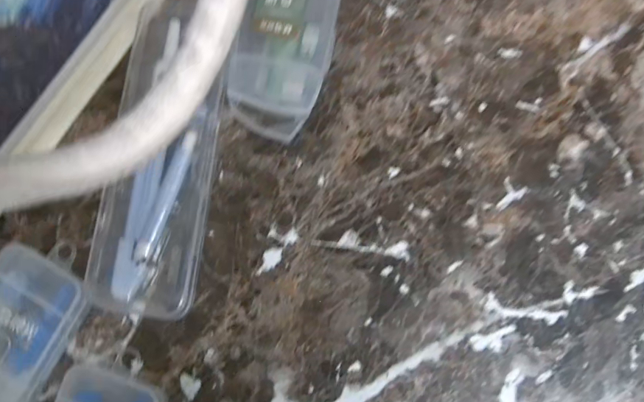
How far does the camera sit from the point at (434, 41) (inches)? Approx. 10.0 inches.
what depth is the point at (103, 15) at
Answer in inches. Approx. 7.6 inches.
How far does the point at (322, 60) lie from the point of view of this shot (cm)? Approx. 23.4 centimeters.
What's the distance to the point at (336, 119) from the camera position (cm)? Approx. 24.1 centimeters.
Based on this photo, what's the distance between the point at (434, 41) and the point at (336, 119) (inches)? Approx. 2.4 inches.
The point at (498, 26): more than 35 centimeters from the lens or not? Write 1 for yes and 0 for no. 0
